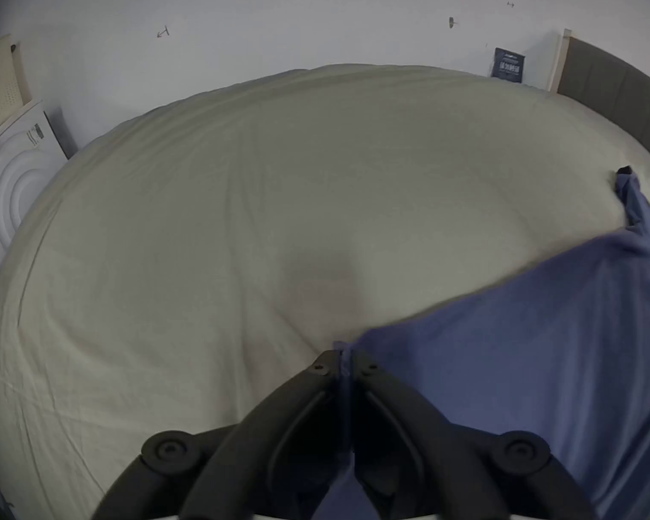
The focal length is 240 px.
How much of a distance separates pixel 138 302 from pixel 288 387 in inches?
6.10

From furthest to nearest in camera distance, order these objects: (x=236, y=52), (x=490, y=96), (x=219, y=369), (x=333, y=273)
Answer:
(x=236, y=52)
(x=490, y=96)
(x=333, y=273)
(x=219, y=369)

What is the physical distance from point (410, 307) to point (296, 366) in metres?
0.073

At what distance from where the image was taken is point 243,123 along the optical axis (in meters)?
0.322

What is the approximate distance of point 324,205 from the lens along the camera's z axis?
0.191m

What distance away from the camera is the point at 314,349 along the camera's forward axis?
5.01 inches

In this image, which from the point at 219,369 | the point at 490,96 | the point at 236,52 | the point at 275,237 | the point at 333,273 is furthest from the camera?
the point at 236,52

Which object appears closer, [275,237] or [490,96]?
[275,237]

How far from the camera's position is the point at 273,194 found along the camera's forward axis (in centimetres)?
20.6

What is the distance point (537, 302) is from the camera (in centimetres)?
12.0

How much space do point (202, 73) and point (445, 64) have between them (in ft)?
2.825

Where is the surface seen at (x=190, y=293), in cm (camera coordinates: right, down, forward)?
(-9.5, 2.5, 15.6)

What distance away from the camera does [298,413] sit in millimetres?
65

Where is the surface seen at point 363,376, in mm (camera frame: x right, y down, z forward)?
(14, 43, 82)

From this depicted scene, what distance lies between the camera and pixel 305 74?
50.6cm

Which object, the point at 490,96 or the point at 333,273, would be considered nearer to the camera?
the point at 333,273

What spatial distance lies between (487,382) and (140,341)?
0.220 m

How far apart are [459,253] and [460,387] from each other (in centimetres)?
9.1

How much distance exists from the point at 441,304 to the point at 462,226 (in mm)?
72

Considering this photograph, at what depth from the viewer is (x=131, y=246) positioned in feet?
0.629

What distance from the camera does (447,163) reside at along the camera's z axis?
0.700 ft

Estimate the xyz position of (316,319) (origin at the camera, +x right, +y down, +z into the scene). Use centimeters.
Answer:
(-0.5, 3.4, 13.8)

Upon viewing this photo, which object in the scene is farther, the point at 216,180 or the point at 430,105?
the point at 430,105
